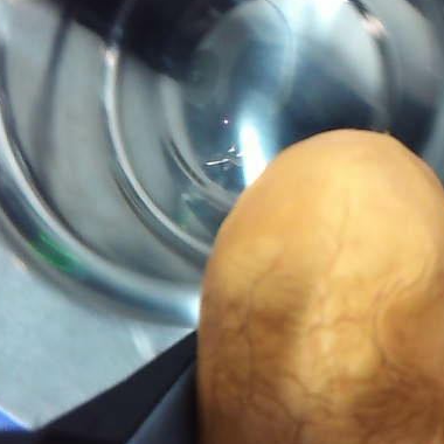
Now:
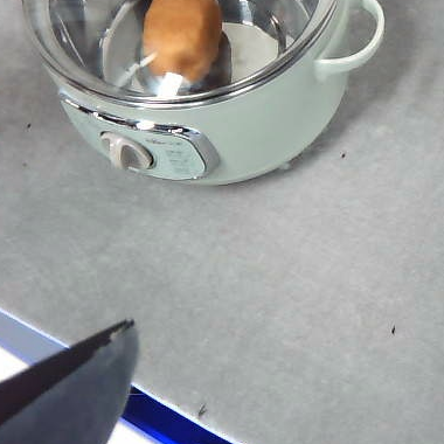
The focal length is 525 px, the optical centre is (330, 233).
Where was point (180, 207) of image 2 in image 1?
hidden
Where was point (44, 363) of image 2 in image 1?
on the gripper
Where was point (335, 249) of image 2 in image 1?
out of view
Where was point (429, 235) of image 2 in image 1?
out of view
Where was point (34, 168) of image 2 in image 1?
hidden
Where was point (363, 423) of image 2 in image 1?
out of view
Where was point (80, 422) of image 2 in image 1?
on the gripper
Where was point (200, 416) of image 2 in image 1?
out of view
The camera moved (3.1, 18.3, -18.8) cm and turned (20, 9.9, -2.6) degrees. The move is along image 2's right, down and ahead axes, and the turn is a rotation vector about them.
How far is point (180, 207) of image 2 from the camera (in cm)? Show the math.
Match in image 1: hidden, so can't triangulate
Depth ≈ 47.3 cm
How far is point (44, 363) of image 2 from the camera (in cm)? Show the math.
Match in image 1: it moves with the camera, so can't triangulate
Depth ≈ 10.1 cm
